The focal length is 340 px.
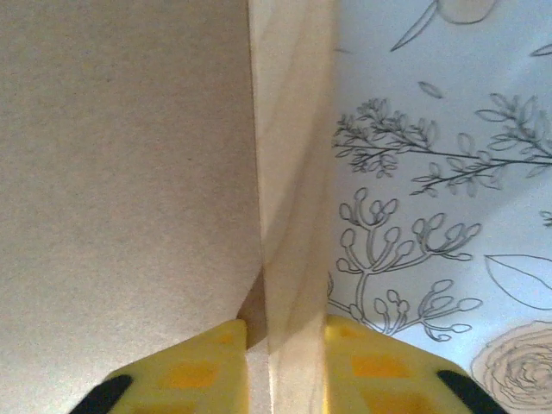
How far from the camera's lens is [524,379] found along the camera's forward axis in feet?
0.33

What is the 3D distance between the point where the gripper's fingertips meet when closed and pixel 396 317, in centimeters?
3.3

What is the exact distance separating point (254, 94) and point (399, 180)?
0.04 m

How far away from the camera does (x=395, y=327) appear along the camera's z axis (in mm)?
98

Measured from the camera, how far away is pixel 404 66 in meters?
0.07

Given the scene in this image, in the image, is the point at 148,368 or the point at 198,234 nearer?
the point at 148,368

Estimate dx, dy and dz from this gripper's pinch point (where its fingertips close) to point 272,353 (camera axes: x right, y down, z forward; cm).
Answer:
(-0.3, 0.9, 0.8)

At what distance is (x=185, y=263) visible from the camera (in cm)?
9.8

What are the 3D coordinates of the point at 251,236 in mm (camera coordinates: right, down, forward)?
(-7, 8, 91)

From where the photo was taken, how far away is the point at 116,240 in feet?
0.32

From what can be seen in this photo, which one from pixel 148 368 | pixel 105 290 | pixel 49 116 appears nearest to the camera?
pixel 148 368

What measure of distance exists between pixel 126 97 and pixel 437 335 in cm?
10.6

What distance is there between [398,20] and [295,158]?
3.6 centimetres

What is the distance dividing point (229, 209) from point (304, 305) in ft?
0.11

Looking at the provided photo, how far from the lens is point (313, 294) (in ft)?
0.30

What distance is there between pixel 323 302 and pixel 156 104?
0.07m

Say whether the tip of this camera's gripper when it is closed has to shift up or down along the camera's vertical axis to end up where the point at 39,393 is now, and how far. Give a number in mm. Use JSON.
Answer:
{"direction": "down", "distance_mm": 38}

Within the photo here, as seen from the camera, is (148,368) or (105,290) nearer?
(148,368)

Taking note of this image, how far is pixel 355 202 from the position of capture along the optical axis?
8.5 centimetres

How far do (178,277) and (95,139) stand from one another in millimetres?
44

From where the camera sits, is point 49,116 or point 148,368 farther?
point 49,116

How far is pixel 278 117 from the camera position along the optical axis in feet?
0.25

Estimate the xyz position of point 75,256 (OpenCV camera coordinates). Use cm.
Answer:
(-6.3, 1.5, 10.3)

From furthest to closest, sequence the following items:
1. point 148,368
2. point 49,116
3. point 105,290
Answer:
point 105,290, point 49,116, point 148,368

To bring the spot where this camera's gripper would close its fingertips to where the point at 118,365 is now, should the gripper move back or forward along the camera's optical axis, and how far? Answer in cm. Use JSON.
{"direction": "forward", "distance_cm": 2.6}

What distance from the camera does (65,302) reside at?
111 mm

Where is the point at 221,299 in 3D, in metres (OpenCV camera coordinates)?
(-0.017, 0.028, 0.101)
